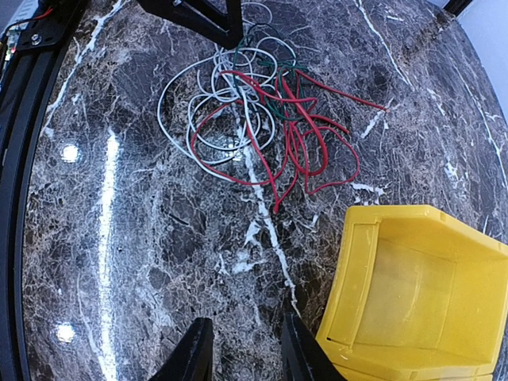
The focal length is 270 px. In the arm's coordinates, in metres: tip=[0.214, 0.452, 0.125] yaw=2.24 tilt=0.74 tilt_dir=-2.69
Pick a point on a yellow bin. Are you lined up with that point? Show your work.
Yellow bin: at (415, 313)
Where the gripper would land if it went straight down: (221, 296)
Offset right in the image ≈ 0.190 m
Offset up in the image ≈ -0.035 m
Image right, in the arm's axes = (cos(yaw), sin(yaw)) = (cos(2.24), sin(2.24)) = (-0.620, 0.784)
Image up, in the arm's axes = (-sin(yaw), cos(yaw)) = (-0.784, -0.620)
Move = offset right * image right + offset up * image up = 0.190 * (-0.620, 0.784) + (-0.035) * (-0.784, -0.620) = (-0.090, 0.171) m
Goal = tip + move = (0.214, 0.452) + (-0.090, 0.171) = (0.124, 0.623) m
Length of the move = sqrt((-0.090)^2 + 0.171^2) = 0.193 m
Lined up (within 0.02 m)? 0.193 >= 0.02, so no
